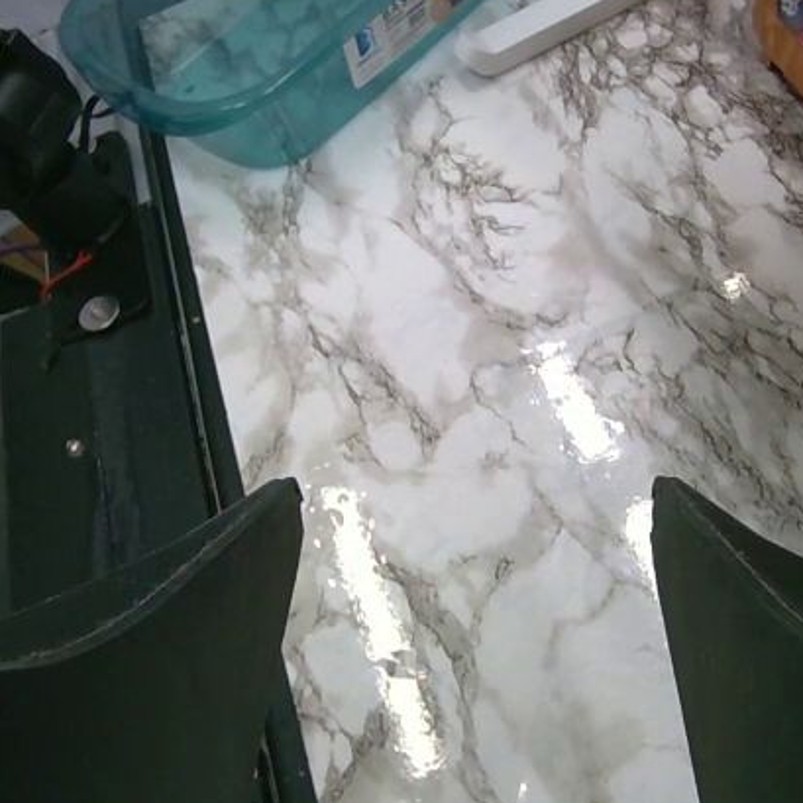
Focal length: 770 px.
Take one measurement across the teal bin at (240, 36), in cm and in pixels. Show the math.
Actual size ≈ 26.7 cm
Edge pixels: (63, 44), (432, 44)
Size in the image = 432 - 63 = 369 px
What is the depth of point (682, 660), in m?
0.121
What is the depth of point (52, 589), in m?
0.441
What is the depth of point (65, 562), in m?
0.448
